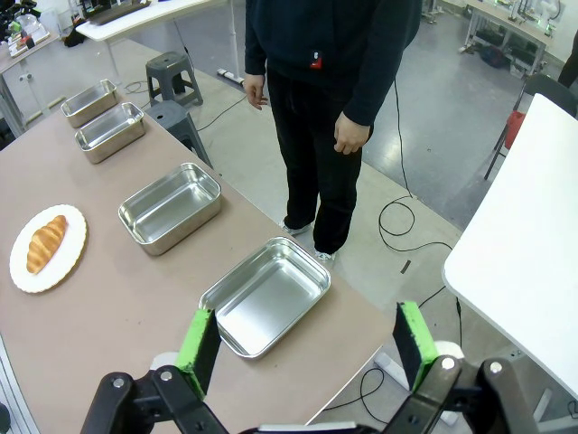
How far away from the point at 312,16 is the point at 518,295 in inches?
28.71

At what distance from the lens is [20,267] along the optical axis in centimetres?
53.5

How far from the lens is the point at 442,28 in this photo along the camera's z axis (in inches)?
142.79

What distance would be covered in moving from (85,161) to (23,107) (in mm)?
3171

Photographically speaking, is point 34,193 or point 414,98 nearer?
point 34,193

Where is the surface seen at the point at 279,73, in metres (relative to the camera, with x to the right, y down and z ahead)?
(-0.030, -0.437, 0.888)

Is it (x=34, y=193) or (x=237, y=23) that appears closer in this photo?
(x=34, y=193)

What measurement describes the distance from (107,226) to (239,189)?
1279 millimetres

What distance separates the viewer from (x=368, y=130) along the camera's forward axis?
817mm

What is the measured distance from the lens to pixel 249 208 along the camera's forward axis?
0.64m

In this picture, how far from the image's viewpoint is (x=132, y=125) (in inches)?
28.56

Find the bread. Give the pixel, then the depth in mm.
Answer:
[46,242], 543 mm

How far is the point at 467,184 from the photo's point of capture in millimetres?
1888

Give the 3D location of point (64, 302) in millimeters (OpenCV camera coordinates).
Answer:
(-430, 151, 508)

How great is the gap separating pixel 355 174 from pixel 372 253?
0.60m

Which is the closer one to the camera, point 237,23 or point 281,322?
point 281,322

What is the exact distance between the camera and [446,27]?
12.039ft

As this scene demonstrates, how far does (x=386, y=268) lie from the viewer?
5.069ft
